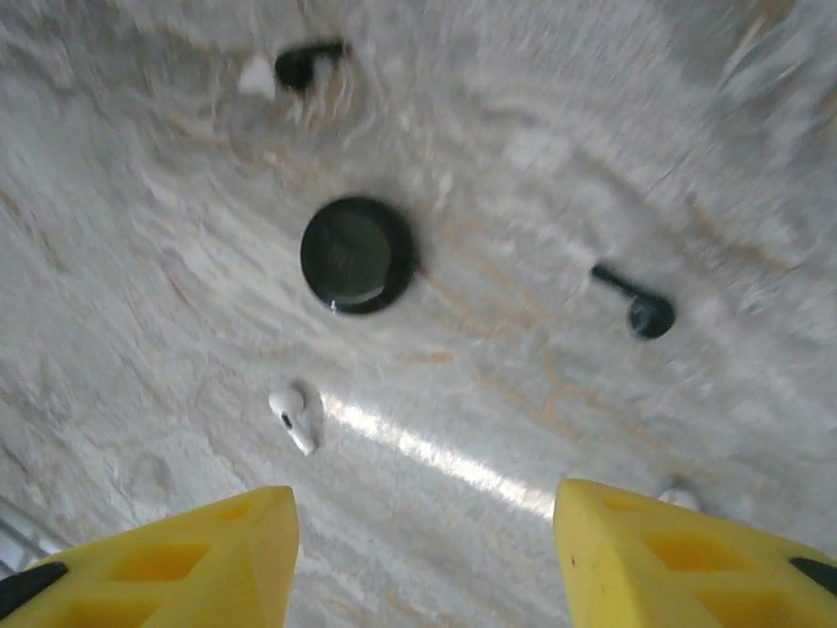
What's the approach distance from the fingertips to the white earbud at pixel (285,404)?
Around 5.1 inches.
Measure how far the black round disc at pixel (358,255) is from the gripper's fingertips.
Around 4.9 inches.
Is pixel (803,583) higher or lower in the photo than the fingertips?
Lower.
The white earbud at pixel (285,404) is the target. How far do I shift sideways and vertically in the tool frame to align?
Left: 2.5 inches, then down: 2.7 inches.
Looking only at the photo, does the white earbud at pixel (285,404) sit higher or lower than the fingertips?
Higher.
